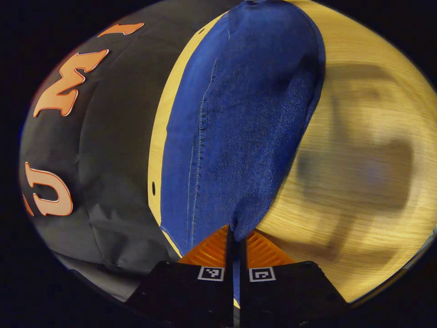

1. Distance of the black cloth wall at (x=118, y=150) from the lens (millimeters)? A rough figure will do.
583
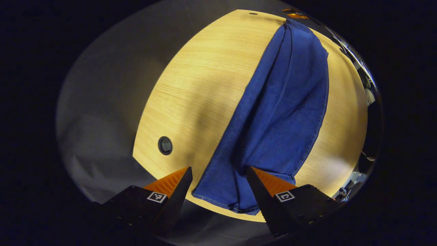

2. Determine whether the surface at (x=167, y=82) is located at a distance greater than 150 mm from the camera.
yes
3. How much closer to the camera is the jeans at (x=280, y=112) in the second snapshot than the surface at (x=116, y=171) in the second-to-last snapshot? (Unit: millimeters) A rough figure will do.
413
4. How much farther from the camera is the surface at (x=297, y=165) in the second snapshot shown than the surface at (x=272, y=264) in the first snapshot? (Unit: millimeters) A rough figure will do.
84
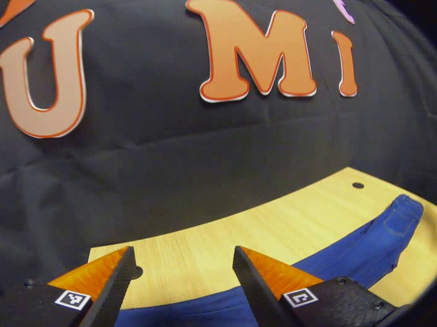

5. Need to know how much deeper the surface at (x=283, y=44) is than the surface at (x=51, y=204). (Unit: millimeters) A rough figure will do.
80
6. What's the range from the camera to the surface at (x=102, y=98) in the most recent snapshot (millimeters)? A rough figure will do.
402
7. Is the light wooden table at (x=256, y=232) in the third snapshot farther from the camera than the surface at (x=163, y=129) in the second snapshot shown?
yes
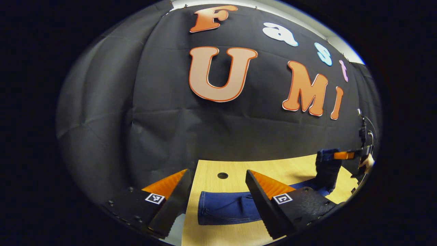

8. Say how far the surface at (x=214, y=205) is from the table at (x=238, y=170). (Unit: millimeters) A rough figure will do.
296
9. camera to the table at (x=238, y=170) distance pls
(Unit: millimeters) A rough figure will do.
569
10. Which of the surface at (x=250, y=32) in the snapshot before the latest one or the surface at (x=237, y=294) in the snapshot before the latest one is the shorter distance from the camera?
surface at (x=237, y=294) in the snapshot before the latest one
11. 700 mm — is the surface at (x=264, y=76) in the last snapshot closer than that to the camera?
yes
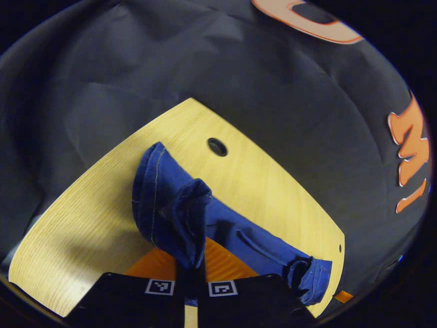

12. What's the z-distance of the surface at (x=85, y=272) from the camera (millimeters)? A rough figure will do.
84
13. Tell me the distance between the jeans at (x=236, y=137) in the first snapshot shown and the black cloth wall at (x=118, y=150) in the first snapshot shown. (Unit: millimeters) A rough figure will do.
663
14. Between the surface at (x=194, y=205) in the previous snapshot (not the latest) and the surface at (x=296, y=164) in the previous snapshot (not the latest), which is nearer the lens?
surface at (x=194, y=205) in the previous snapshot (not the latest)
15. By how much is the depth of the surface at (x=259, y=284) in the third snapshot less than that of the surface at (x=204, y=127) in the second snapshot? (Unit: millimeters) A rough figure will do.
124
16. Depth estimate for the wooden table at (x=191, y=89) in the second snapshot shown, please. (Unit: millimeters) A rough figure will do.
236
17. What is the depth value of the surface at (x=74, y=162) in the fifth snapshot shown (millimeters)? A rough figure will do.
457
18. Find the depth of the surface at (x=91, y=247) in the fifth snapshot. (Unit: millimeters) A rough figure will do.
111
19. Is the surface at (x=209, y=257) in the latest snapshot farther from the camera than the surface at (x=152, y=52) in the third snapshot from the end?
no
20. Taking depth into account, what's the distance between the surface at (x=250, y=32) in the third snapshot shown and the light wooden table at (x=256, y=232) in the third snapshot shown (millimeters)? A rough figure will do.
644
